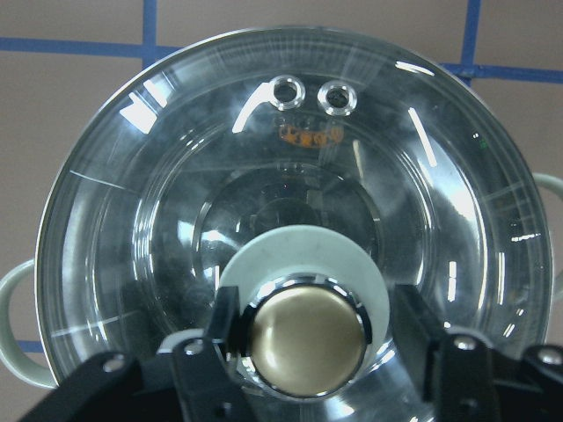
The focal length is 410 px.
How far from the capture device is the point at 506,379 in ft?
0.316

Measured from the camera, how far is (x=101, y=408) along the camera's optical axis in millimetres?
92

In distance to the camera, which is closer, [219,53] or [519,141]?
[219,53]

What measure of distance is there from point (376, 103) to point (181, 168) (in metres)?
0.101

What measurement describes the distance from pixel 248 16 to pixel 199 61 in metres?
0.147

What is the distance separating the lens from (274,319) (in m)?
0.127

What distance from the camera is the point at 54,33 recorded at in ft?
0.987

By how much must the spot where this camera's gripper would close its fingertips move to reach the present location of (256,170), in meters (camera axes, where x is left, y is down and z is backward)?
(0.028, -0.058, -0.052)

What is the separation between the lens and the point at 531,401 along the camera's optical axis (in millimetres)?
97

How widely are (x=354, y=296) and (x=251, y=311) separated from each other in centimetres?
3.3

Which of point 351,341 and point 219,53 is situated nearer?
point 351,341

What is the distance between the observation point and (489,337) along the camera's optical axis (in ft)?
0.640

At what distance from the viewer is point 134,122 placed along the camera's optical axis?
179 millimetres

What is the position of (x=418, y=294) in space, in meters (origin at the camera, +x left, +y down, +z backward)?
(-0.045, 0.030, -0.142)

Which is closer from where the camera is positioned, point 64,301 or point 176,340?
point 176,340

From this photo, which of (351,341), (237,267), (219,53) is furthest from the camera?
(219,53)

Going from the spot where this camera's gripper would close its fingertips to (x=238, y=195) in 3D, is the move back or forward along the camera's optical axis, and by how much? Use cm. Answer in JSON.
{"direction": "forward", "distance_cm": 5.5}

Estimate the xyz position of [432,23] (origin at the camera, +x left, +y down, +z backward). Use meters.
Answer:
(-0.107, -0.139, -0.306)

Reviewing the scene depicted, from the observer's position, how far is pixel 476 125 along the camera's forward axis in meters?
0.179

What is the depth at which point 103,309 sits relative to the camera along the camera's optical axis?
0.190m

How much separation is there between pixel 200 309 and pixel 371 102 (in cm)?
12.5

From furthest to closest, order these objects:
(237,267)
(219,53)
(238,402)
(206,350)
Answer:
(219,53) > (237,267) > (206,350) > (238,402)

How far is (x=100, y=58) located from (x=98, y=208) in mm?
173

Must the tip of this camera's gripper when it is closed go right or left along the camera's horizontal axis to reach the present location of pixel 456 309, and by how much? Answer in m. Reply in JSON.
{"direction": "right", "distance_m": 0.068}

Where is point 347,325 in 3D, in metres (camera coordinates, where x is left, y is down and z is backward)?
(-0.018, 0.036, -0.129)

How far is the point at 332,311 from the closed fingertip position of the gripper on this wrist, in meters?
0.032

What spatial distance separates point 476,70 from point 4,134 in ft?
1.180
